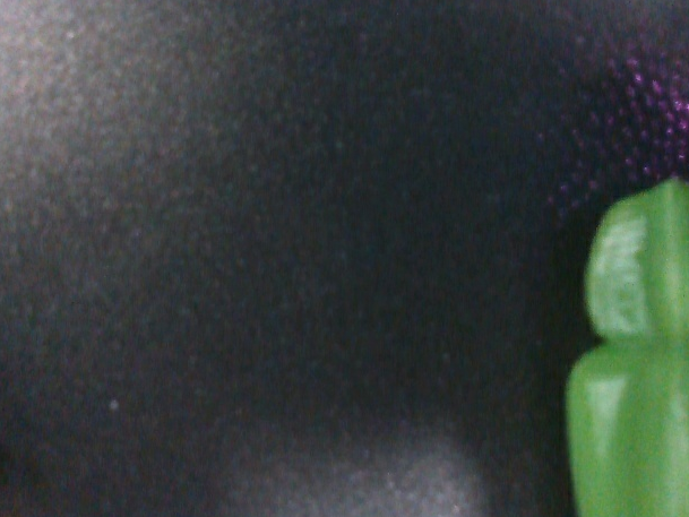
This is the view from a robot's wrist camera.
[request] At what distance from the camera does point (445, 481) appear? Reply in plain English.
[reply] The distance from the camera to point (445, 481) comes out to 7.7 centimeters.
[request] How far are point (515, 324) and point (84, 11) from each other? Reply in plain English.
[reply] The Euclidean distance from point (515, 324) to point (84, 11) measures 6.0 centimeters.
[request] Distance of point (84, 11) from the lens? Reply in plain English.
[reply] The distance from the camera to point (84, 11) is 7.8 centimeters.
